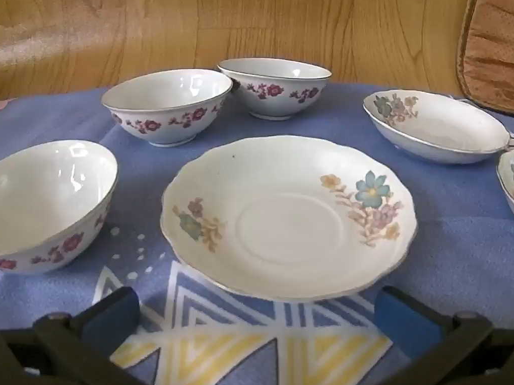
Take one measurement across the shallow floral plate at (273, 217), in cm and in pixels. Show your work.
Physical size ~ 11.4 cm
Edge pixels: (162, 212), (417, 224)
Apparent size = sqrt((417 - 162)**2 + (224 - 212)**2) = 255 px
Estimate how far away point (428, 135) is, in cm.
27.6
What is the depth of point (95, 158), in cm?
17.9
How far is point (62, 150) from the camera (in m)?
0.185
